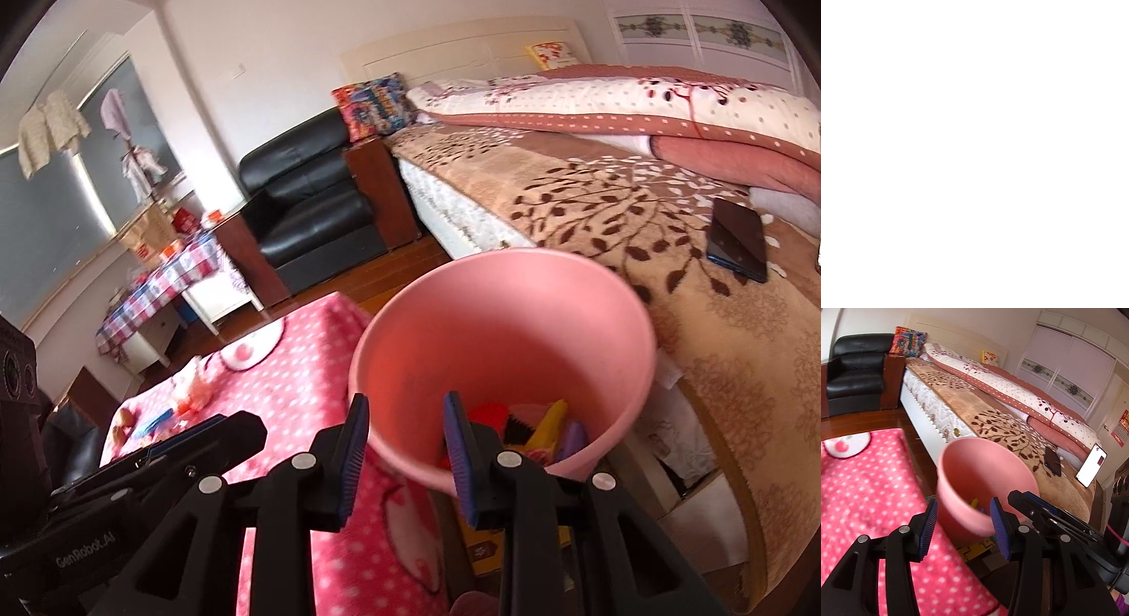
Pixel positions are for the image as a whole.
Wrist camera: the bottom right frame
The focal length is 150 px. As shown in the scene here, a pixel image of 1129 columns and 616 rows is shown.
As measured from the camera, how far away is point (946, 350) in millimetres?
1205

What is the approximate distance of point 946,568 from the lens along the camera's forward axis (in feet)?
0.495

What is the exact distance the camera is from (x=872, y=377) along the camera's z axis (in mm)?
875

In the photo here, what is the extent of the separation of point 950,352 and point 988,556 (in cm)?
181.1

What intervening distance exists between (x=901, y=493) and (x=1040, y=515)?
19.8cm

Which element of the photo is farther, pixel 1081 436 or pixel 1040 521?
pixel 1081 436

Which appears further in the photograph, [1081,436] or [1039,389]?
[1039,389]

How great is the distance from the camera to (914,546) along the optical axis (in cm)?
6.4

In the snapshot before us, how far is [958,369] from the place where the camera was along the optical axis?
0.888m

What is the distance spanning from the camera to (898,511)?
0.612 feet

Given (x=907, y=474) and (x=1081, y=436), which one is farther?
(x=1081, y=436)

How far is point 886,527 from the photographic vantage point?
162 mm

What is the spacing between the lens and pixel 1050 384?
218.2 centimetres

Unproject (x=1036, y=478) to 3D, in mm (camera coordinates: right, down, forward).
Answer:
(171, 45, 377)

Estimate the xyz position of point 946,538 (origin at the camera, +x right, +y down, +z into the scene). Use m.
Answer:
(-0.039, 0.108, 0.185)

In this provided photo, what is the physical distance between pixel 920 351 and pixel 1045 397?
60.07 inches

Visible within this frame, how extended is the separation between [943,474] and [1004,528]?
163 millimetres
